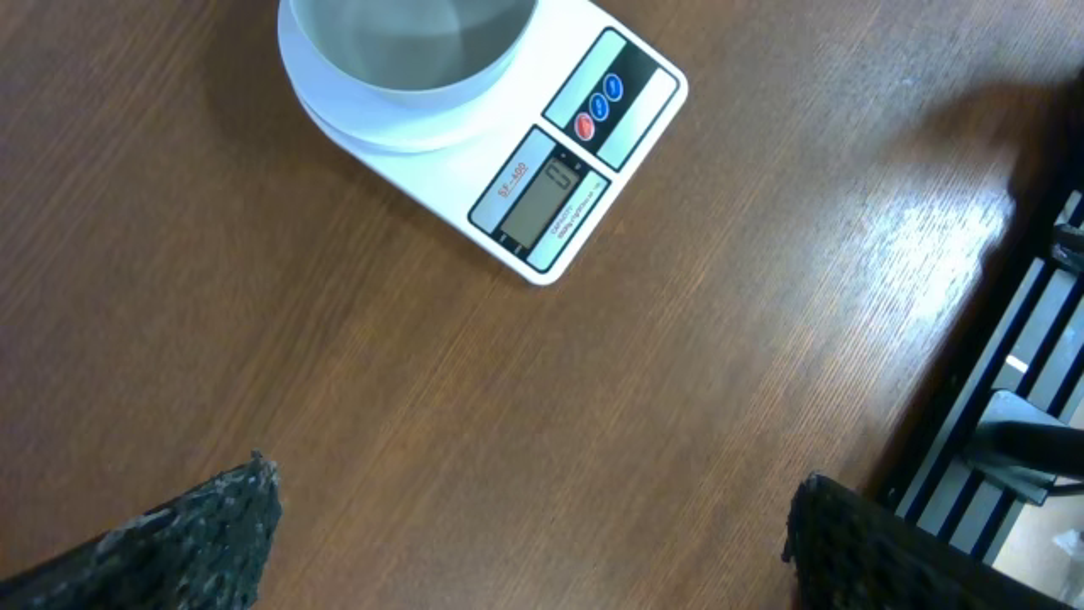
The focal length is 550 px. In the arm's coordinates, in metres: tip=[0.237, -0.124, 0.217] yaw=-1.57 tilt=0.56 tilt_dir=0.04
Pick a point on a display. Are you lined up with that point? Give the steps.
Display: pixel (554, 183)
Spot straight below the gripper: (548, 402)
Gap right in the image ~ 0.002 m
Gap up in the image ~ 0.125 m
Image right, in the arm's axes = (cos(yaw), sin(yaw)) = (cos(-1.57), sin(-1.57)) = (0.001, -1.000)
Image up, in the arm's axes = (-sin(yaw), cos(yaw)) = (1.000, 0.001)
Move = gap right * image right + gap up * image up = 0.002 * (0.001, -1.000) + 0.125 * (1.000, 0.001) = (0.125, -0.002) m
New position = tip + move = (0.237, -0.124) + (0.125, -0.002) = (0.362, -0.126) m
Length of the move = sqrt(0.125**2 + (-0.002)**2) = 0.125 m
Lined up (within 0.02 m)? 0.125 >= 0.02, so no
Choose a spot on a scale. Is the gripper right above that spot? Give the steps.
Scale: pixel (517, 161)
Spot straight below the gripper: (548, 402)
Gap right in the image ~ -0.019 m
Gap up in the image ~ 0.136 m
Image right, in the arm's axes = (cos(yaw), sin(yaw)) = (cos(-1.57), sin(-1.57)) = (0.001, -1.000)
Image up, in the arm's axes = (-sin(yaw), cos(yaw)) = (1.000, 0.001)
Move = gap right * image right + gap up * image up = -0.019 * (0.001, -1.000) + 0.136 * (1.000, 0.001) = (0.136, 0.019) m
New position = tip + move = (0.237, -0.124) + (0.136, 0.019) = (0.373, -0.105) m
Length of the move = sqrt(0.136**2 + 0.019**2) = 0.137 m
Lined up (within 0.02 m)? 0.137 >= 0.02, so no
